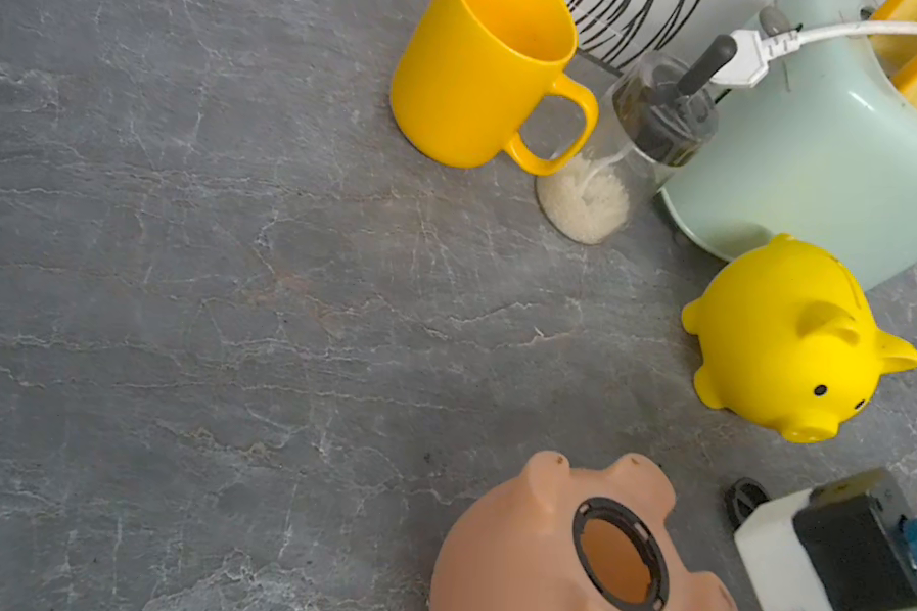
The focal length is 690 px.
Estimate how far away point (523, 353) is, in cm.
39.9
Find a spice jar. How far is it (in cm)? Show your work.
Location: (658, 120)
Edges: (551, 222), (683, 89)
Span in the image = sqrt((683 - 551)**2 + (222 - 89)**2) = 187 px
True span ~ 11.3 cm
Distance = focal length * true span / span in the image = 690 * 11.3 / 187 = 41.7 cm
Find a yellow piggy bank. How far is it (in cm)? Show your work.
Location: (787, 333)
Edges: (714, 408), (858, 286)
Span in the image = sqrt((858 - 714)**2 + (408 - 286)**2) = 189 px
True span ~ 11.2 cm
Distance = focal length * true span / span in the image = 690 * 11.2 / 189 = 40.9 cm
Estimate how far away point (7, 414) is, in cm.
25.9
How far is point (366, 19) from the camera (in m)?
0.458
